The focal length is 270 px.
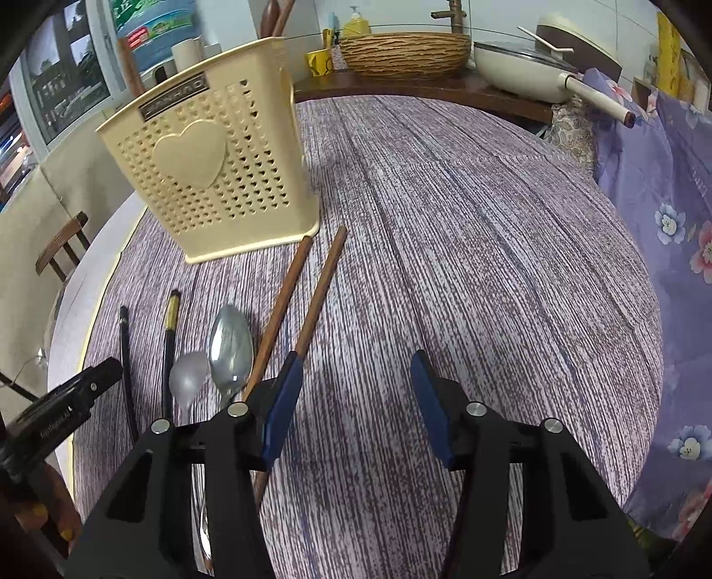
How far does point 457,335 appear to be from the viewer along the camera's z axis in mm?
151

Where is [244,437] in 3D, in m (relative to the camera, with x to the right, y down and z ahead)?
(-0.034, 0.045, 0.068)

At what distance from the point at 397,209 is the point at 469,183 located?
8.5cm

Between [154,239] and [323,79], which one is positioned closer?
[154,239]

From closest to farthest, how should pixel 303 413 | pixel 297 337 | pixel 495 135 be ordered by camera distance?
pixel 303 413 < pixel 297 337 < pixel 495 135

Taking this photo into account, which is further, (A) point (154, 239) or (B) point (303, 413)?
(A) point (154, 239)

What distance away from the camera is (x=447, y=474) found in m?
0.106

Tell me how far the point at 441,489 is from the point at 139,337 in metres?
0.246

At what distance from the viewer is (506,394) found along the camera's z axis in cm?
12.5

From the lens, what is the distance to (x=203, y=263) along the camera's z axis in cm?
21.8

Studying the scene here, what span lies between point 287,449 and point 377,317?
9.4 centimetres

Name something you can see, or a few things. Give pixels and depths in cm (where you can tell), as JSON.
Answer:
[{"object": "woven basket", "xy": [403, 51]}, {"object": "yellow mug", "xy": [321, 63], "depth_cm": 72.9}, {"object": "floral purple cloth", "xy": [659, 214]}, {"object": "white pan", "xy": [534, 71]}]

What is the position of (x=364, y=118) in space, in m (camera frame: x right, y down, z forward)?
(0.012, -0.268, 0.375)

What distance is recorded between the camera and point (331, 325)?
16.6 cm

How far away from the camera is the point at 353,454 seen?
0.119 metres

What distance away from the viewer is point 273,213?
193mm

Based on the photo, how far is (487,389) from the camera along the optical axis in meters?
0.129

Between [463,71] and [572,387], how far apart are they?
3.051 feet
